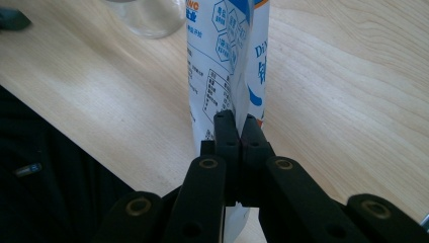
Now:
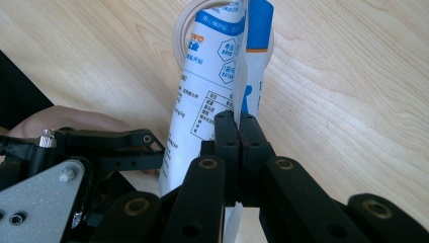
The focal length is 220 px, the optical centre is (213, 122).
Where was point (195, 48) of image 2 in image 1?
moved
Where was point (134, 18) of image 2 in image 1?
out of view
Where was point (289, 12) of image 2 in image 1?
out of view
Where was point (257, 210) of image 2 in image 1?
hidden
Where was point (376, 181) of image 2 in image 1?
[343, 104]
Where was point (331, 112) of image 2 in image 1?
[284, 33]
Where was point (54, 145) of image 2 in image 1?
moved
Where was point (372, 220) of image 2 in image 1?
on the gripper
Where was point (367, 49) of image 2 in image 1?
out of view
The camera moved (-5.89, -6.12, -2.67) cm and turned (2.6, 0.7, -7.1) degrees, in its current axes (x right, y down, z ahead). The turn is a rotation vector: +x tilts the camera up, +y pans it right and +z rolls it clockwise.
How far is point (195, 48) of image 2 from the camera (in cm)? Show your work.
Same point in image 1: it moved, so can't triangulate
Depth by eye ≈ 13.9 cm
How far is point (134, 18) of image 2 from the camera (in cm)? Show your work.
Same point in image 1: out of view, so can't triangulate
Depth by eye ≈ 26.5 cm
